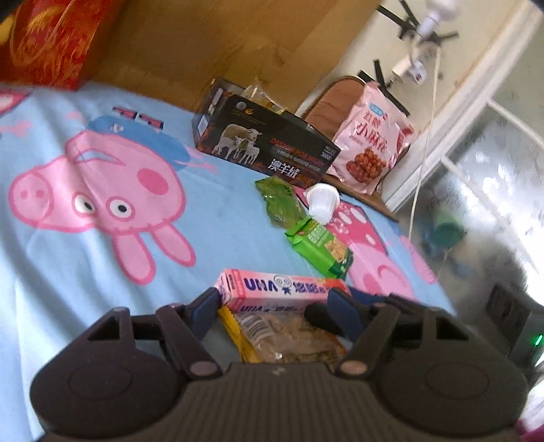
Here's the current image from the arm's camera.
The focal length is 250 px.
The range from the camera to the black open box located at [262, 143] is 305 mm.
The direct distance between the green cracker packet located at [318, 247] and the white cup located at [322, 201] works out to 88 mm.
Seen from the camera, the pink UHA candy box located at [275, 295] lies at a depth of 149 mm.
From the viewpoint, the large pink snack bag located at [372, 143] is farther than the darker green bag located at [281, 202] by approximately 197 mm.
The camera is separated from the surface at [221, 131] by 275 mm.
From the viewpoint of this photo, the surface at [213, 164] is 279 mm away.
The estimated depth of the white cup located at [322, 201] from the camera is 312 mm.
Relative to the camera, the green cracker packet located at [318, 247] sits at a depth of 244 mm.
